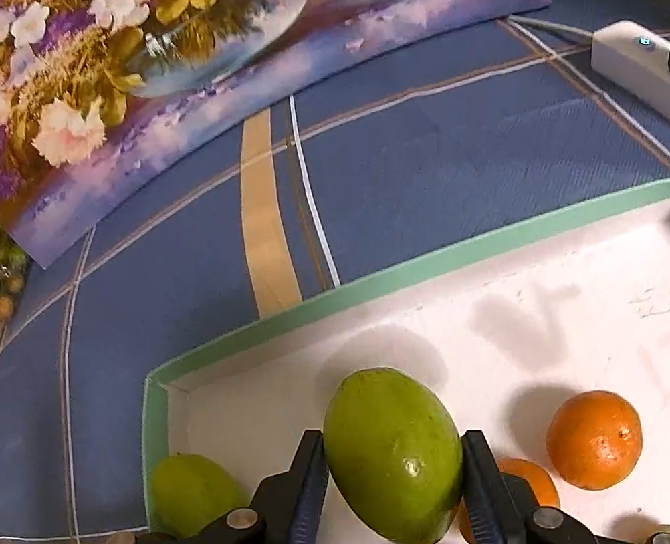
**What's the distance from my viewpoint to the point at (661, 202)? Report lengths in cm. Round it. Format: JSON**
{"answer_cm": 14}

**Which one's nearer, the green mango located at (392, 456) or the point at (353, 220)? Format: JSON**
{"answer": "green mango located at (392, 456)"}

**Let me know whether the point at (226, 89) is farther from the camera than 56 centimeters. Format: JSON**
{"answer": false}

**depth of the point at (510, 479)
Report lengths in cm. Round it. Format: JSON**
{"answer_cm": 8}

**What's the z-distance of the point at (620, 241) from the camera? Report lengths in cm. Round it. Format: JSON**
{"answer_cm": 15}

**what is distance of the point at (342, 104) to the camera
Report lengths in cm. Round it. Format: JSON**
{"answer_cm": 28}

